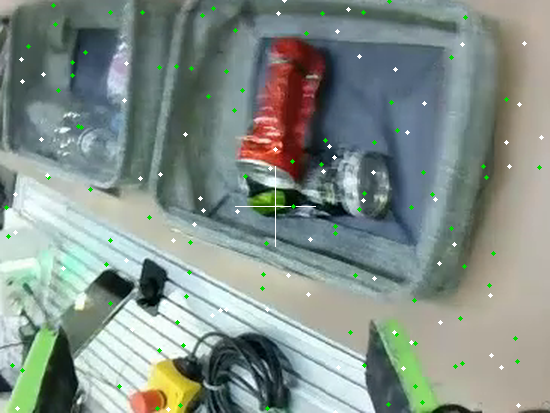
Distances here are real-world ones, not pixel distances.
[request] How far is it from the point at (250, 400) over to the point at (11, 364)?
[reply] 28.8 inches
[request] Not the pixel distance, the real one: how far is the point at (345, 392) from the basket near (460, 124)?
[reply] 15.8 inches
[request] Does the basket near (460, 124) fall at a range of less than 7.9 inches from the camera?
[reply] no
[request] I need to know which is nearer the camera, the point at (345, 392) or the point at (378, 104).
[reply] the point at (378, 104)
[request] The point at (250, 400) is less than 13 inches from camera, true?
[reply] no
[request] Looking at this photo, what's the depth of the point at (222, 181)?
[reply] 22.2 inches
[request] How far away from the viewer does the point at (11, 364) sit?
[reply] 44.8 inches
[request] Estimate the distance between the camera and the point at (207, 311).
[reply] 30.9 inches
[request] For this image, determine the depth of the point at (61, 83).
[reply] 29.7 inches
